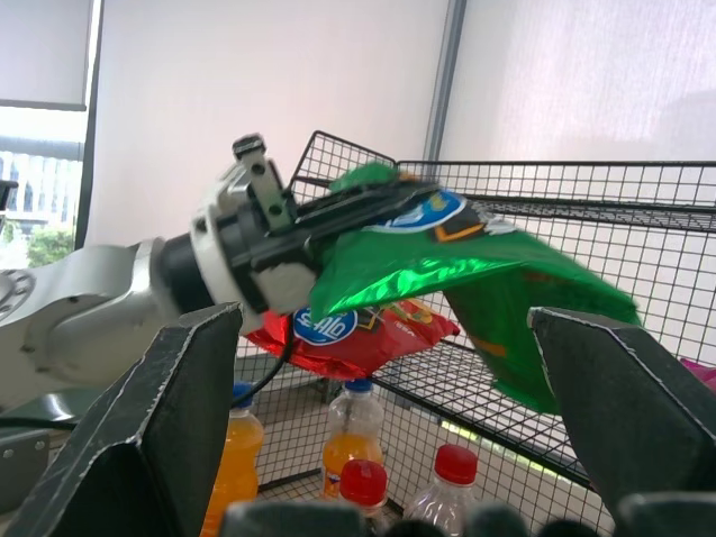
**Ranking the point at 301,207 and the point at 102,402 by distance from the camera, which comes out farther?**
The point at 301,207.

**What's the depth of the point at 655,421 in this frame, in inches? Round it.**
3 in.

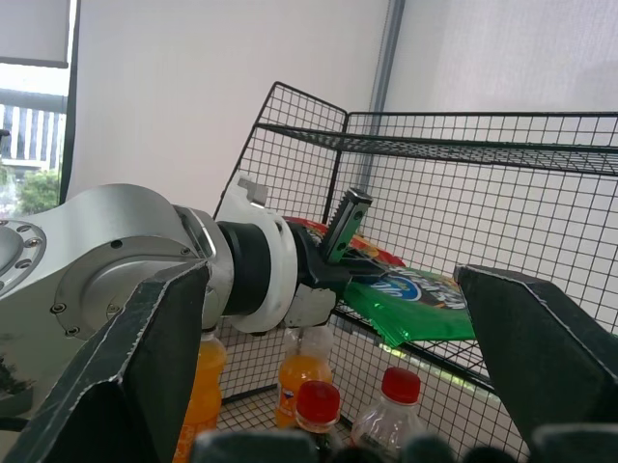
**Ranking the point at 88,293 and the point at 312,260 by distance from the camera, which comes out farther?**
The point at 312,260.

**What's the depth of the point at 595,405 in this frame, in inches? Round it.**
2 in.

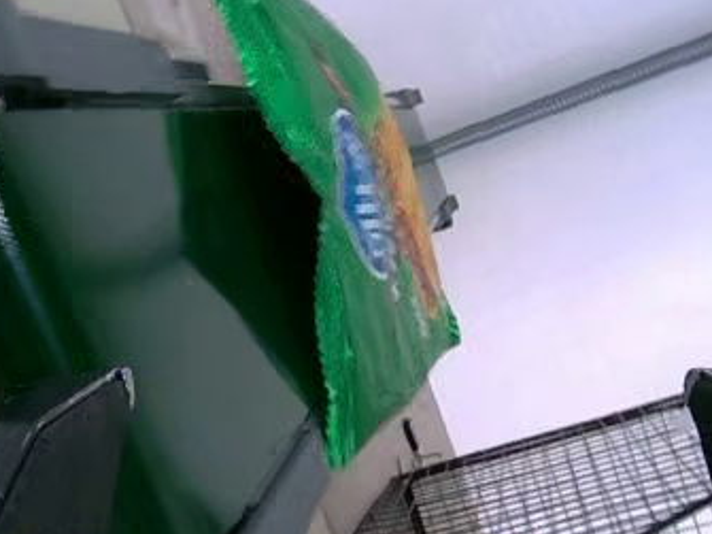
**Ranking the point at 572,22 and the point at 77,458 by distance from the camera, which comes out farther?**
The point at 572,22.

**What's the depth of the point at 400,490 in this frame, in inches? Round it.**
21 in.

